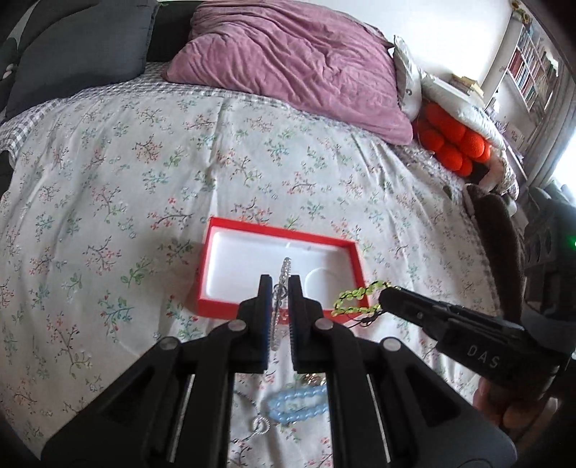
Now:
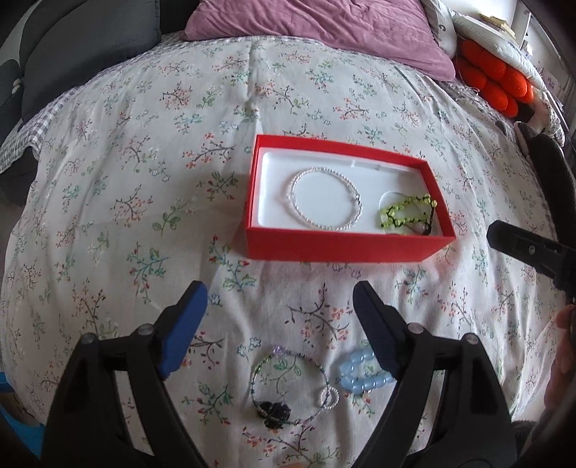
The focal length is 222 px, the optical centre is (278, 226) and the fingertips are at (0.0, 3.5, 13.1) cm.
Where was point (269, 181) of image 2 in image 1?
[218, 257]
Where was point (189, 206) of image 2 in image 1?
[152, 266]
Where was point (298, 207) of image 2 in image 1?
[238, 281]
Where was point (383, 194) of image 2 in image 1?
[312, 270]
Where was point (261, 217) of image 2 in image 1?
[209, 288]
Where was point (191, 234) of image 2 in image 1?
[153, 291]
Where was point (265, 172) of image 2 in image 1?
[215, 249]
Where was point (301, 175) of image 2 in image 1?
[244, 254]
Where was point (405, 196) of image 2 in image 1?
[331, 274]
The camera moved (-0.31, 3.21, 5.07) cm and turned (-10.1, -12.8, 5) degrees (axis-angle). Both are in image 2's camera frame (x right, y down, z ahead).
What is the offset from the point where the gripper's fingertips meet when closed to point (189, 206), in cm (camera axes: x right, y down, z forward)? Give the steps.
Match in image 1: (152, 266)
Lens distortion: too large to triangulate
Depth ~ 19.7 cm
Right of the camera ~ -8.4 cm
Down from the camera ~ -1.9 cm
From the fingertips = (right, down, depth) - fingertips = (-8.4, -1.9, 19.7) - (0.0, 3.5, 13.1) = (-8.4, -5.4, 6.6) cm
Between the fingers? no
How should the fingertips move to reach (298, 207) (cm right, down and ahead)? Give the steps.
Match in image 1: (238, 281)
Lens distortion: too large to triangulate
Depth ~ 17.2 cm
Right of the camera = (x - centre x) * depth / focal length = (298 - 278) * 17.2 / 222 = 1.5 cm
Down from the camera = (y - centre y) * depth / focal length = (207 - 226) * 17.2 / 222 = -1.5 cm
From the fingertips = (right, down, depth) - fingertips = (1.5, -1.5, 17.2) - (0.0, 3.5, 13.1) = (1.5, -5.0, 4.1) cm
Between the fingers? no
